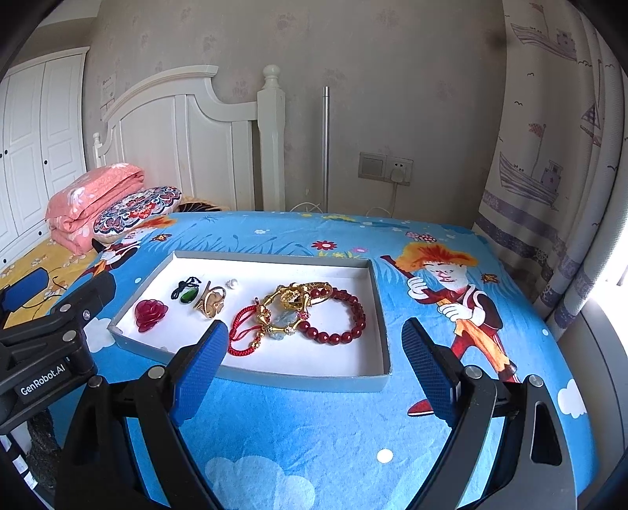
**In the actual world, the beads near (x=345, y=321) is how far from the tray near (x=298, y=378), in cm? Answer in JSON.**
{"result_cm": 9.9}

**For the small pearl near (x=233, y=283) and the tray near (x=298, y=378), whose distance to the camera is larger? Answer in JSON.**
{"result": "small pearl"}

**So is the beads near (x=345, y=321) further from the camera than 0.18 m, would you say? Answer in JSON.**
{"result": true}

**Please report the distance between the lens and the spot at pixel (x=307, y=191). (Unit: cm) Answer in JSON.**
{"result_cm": 85.8}

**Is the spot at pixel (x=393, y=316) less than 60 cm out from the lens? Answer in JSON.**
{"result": true}

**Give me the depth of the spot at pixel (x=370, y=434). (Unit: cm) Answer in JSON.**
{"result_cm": 15.5}

